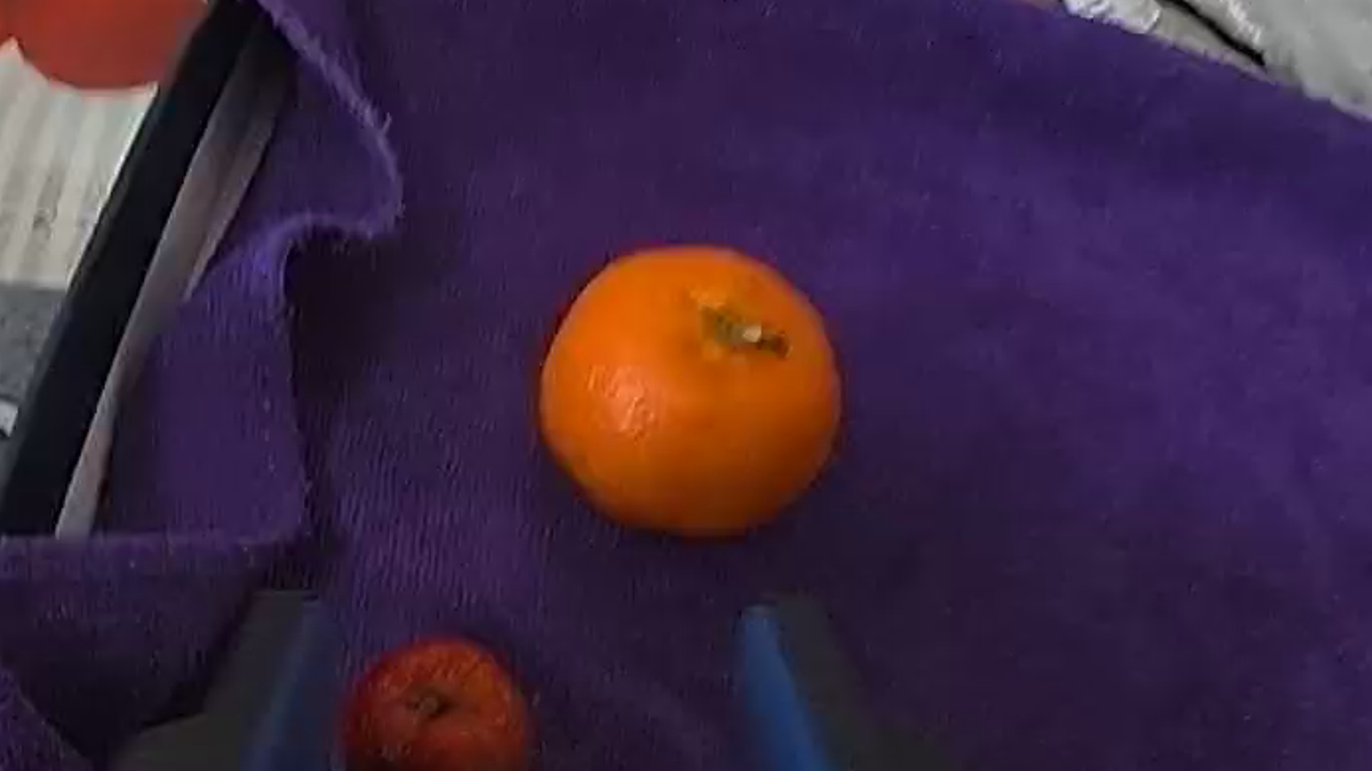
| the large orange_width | 1.7 inches |
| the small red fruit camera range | 5.3 inches |
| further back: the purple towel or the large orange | the purple towel |
